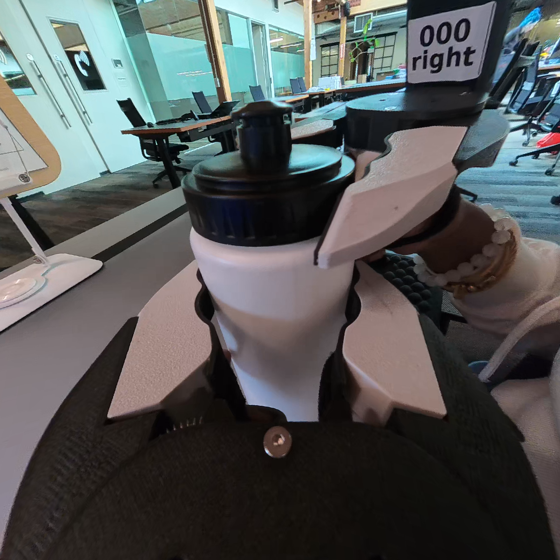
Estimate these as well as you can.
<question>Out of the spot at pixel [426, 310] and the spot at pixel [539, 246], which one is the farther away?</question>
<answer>spot at pixel [426, 310]</answer>
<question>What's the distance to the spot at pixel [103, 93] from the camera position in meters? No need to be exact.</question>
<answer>4.0</answer>
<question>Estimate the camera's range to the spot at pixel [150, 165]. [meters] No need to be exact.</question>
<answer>4.5</answer>
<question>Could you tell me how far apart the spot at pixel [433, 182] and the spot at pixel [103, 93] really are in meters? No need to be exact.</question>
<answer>5.9</answer>
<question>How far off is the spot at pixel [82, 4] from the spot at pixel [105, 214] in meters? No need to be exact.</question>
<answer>3.7</answer>
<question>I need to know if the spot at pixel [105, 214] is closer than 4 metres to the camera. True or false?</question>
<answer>True.</answer>
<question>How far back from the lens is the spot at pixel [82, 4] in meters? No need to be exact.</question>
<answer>3.6</answer>
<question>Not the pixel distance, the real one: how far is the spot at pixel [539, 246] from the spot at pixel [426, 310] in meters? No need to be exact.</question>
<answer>0.1</answer>
